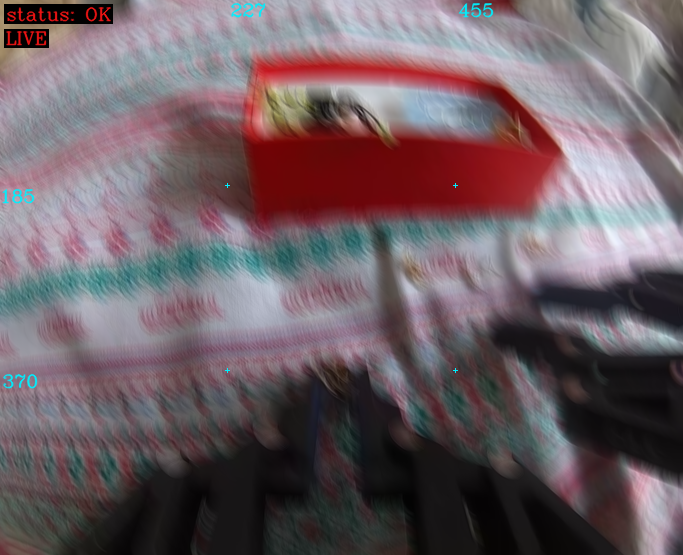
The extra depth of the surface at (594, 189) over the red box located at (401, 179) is 0.066 meters.
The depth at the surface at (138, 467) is 0.099 meters.
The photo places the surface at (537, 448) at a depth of 0.115 meters.
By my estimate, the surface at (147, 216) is 0.149 meters from the camera.
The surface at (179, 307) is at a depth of 0.133 meters.
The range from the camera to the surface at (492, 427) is 0.121 meters.
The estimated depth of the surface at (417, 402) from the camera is 0.131 meters.
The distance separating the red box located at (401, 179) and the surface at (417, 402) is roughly 0.110 meters.
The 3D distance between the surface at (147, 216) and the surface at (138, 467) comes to 0.131 meters.
